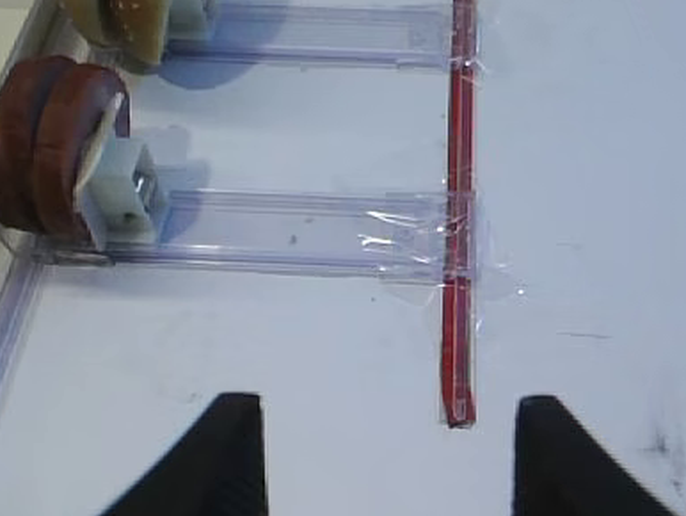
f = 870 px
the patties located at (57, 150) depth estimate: 29 cm
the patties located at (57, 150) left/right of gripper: Left
